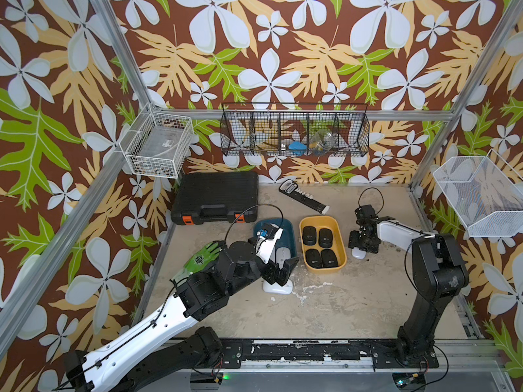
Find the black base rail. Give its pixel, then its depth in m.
(375, 353), 0.754 m
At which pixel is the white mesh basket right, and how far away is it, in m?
(484, 191), 0.822 m
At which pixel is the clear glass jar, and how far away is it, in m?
(320, 138), 1.004 m
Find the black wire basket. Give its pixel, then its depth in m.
(252, 129), 0.978 m
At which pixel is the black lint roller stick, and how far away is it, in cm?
(288, 186), 120.9 cm
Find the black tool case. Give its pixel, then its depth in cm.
(200, 196), 108.0 cm
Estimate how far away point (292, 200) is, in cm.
116.4
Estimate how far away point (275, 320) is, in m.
0.832
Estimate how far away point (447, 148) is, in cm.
101.5
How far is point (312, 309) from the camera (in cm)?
84.9
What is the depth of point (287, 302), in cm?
86.4
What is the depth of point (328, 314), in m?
0.840
